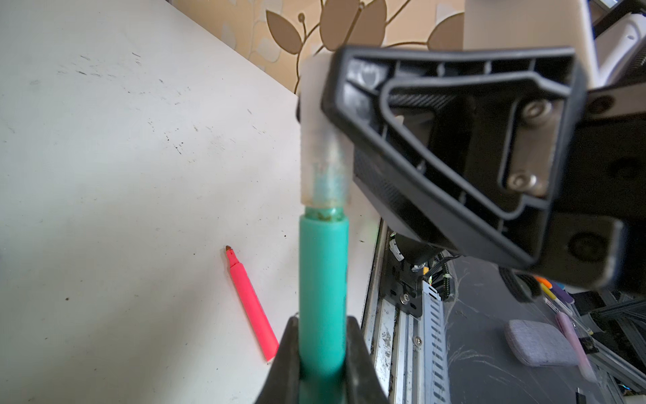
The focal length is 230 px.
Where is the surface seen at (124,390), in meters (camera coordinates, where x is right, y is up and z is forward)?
(-0.144, -0.128, 0.163)

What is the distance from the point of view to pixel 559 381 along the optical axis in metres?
0.375

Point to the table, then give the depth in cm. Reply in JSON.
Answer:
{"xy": [105, 140], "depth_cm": 26.7}

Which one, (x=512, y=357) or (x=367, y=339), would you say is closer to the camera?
(x=367, y=339)

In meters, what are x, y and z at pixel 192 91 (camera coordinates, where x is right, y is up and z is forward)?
(-0.225, 0.179, 0.390)

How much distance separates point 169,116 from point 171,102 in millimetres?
33

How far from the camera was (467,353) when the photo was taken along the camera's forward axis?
0.324 metres

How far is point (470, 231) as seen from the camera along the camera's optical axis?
2.55 inches

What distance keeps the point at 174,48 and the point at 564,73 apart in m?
0.573

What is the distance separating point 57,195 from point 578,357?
77.9cm

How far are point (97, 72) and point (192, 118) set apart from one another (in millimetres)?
130

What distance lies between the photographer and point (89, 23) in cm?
37.1

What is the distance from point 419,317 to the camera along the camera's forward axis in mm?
321

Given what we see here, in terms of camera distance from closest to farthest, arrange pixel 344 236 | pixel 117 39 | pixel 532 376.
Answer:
pixel 344 236 → pixel 532 376 → pixel 117 39

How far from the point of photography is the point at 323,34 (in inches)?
20.89

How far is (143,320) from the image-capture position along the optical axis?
0.190 m

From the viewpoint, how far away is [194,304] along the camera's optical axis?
0.699 feet

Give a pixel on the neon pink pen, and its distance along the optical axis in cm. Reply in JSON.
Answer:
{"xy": [249, 304], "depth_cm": 22.7}

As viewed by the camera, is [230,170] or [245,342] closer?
[245,342]
